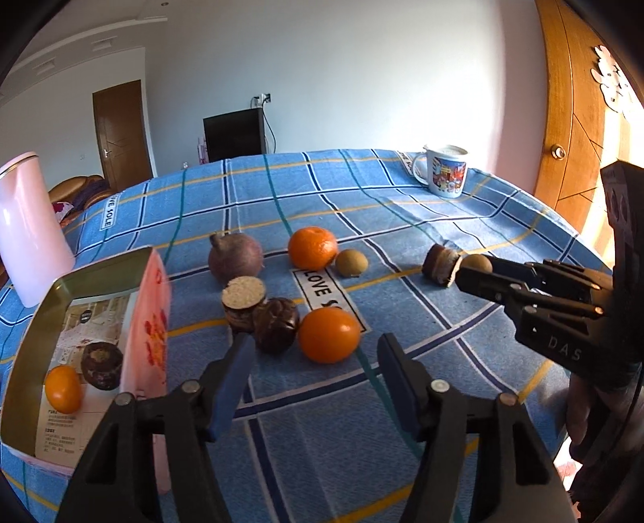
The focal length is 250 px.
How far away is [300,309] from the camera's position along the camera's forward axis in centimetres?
19.3

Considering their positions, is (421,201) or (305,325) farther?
(421,201)

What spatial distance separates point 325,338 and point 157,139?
168.09 inches

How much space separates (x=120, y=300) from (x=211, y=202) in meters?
0.223

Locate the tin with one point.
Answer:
(24, 362)

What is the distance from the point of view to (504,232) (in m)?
0.310

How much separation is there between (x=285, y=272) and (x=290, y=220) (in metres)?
0.114

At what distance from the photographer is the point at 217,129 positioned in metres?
1.617

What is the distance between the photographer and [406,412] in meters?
0.065

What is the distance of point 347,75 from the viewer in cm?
101.5

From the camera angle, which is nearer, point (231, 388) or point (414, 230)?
point (231, 388)

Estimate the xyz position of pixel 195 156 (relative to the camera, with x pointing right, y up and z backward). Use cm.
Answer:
(-136.8, 137.0, -235.0)

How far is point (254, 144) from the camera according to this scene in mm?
1473

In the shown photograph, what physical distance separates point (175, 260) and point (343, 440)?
0.822ft

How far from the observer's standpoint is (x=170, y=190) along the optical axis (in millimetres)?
360

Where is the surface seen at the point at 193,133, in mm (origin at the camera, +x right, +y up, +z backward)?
(-1357, 1588, -2170)

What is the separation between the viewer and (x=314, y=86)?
116.1 cm

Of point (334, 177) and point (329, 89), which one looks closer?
point (334, 177)
